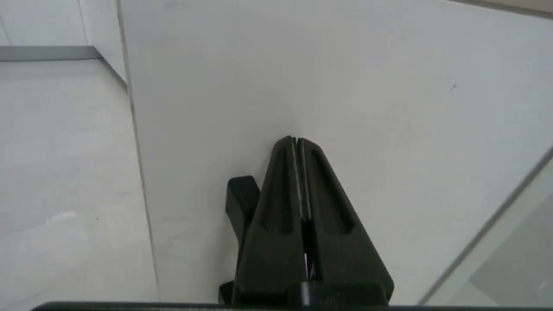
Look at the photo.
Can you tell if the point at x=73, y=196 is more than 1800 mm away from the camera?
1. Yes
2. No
2

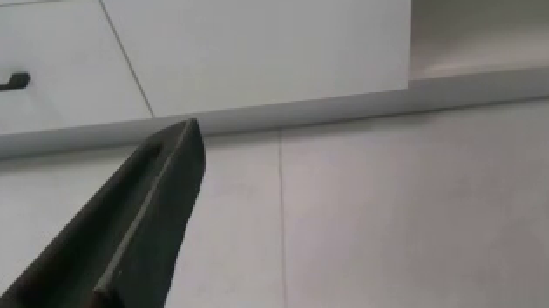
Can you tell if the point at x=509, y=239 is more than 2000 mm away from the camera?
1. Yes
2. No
2

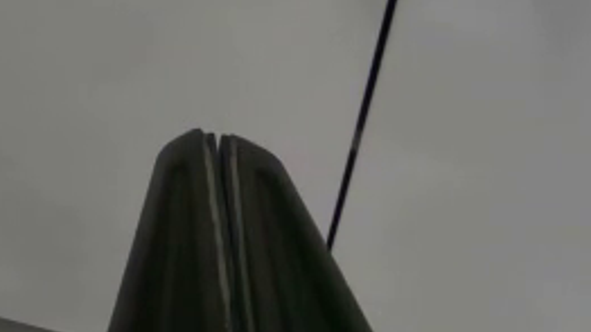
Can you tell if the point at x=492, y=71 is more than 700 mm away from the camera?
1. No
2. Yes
1

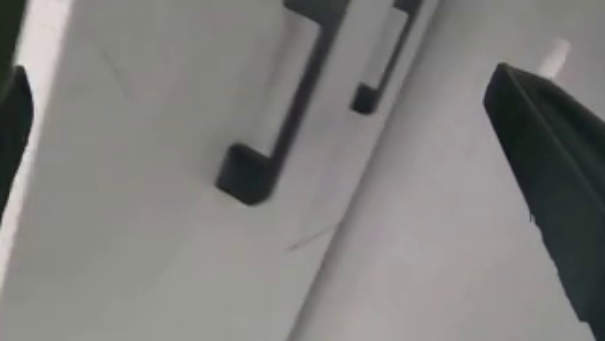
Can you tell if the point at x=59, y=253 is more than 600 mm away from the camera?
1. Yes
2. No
2

